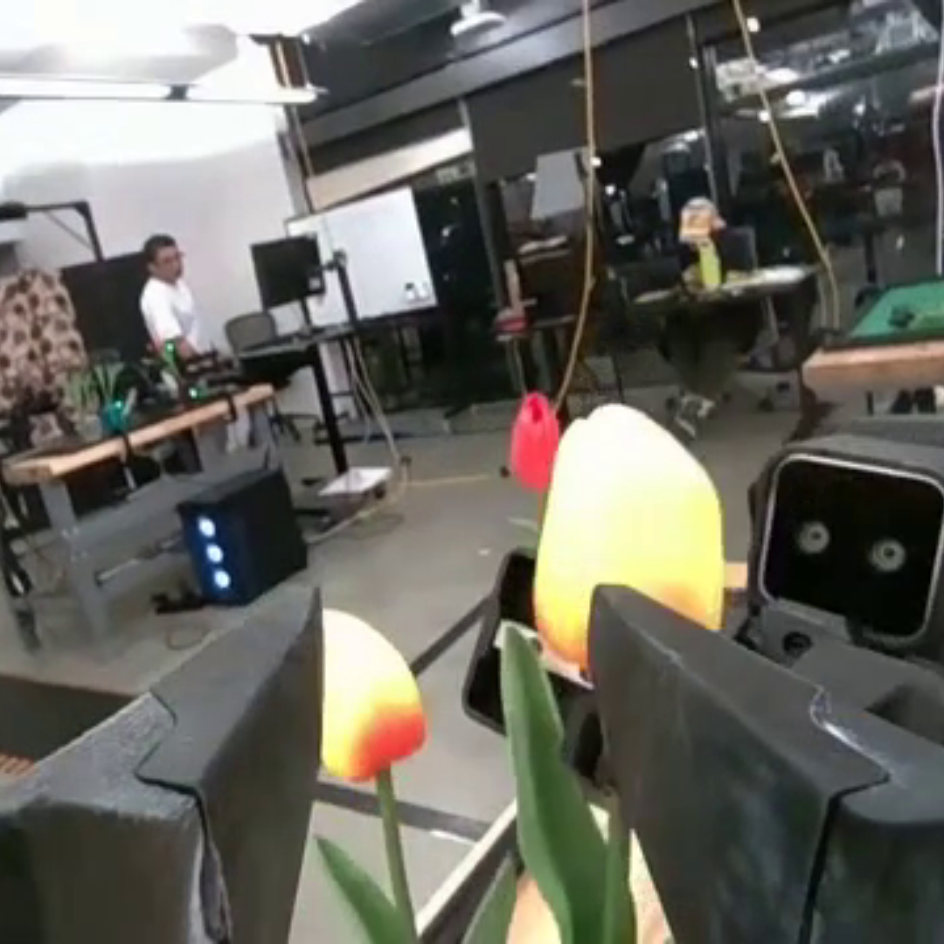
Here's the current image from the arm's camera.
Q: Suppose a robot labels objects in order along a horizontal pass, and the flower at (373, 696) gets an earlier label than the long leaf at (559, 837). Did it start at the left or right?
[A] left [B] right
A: A
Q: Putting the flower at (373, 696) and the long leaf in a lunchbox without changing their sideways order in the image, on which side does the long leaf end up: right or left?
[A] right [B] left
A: A
